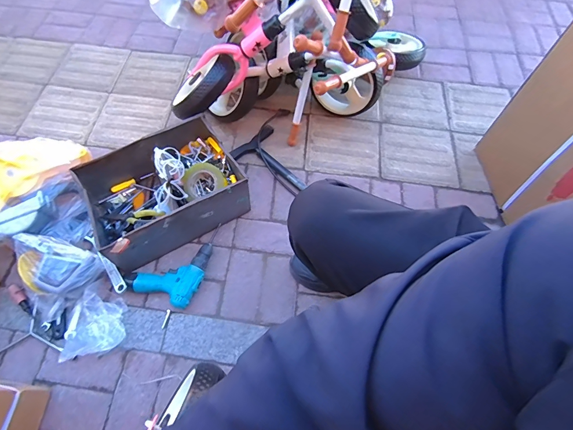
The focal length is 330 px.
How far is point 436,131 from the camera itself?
3.902 ft

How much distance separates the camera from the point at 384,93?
4.129 ft

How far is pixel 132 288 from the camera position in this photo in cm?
82.3

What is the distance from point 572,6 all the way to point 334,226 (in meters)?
1.79

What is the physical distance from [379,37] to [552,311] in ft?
4.27

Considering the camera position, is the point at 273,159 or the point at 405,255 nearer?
the point at 405,255

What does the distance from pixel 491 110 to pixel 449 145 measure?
0.768 ft

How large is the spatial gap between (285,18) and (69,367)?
997mm

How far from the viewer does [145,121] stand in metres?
1.11

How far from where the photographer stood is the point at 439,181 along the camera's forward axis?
1.08 m

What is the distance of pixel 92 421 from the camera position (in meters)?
0.73

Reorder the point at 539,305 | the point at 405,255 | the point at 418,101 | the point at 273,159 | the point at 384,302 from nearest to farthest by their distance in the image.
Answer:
the point at 539,305 → the point at 384,302 → the point at 405,255 → the point at 273,159 → the point at 418,101

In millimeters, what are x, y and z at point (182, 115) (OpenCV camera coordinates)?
(-311, -294, 949)

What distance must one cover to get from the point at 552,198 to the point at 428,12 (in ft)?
3.54

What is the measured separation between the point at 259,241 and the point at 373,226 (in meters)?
0.54

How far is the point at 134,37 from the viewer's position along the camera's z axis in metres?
1.28

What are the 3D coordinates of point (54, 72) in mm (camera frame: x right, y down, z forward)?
(-868, -530, 1156)

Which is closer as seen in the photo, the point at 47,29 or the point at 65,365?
the point at 65,365

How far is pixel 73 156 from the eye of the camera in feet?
2.97

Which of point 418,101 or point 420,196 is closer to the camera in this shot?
point 420,196

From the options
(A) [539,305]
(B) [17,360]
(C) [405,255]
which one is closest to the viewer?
(A) [539,305]

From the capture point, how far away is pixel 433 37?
1415 mm

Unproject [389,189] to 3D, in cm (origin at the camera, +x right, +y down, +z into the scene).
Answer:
(32.0, -8.0, 106.6)
